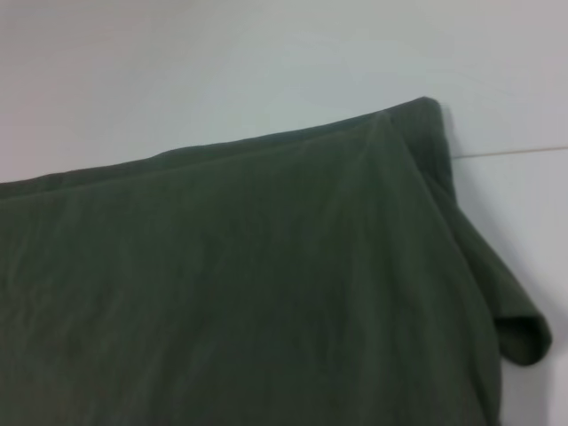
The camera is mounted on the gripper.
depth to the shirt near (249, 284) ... 28 cm.
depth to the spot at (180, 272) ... 30 cm.
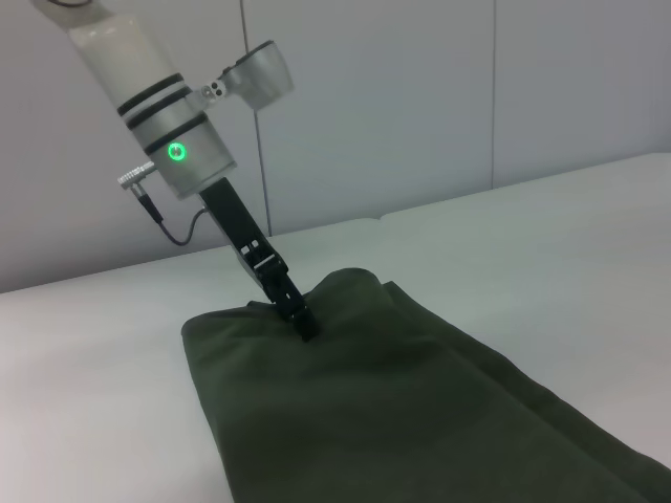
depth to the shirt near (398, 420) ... 46 cm.
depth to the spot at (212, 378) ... 53 cm.
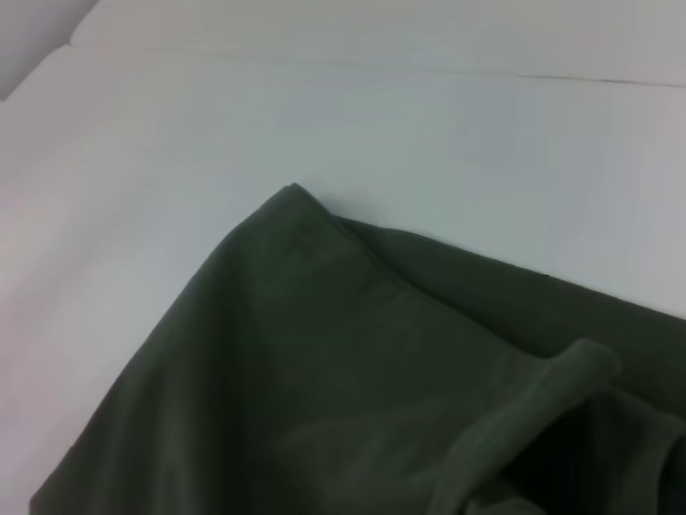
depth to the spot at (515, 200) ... 32 cm.
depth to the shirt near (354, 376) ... 30 cm.
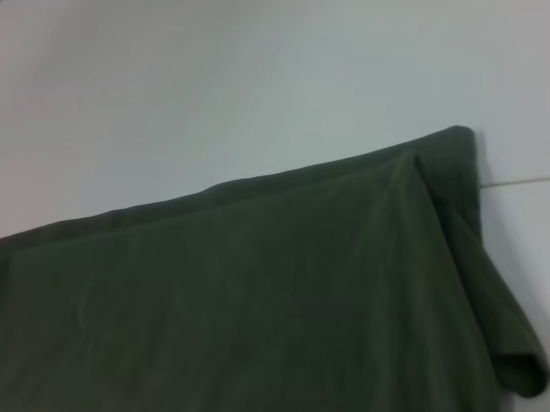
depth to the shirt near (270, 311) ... 34 cm.
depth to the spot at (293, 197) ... 40 cm.
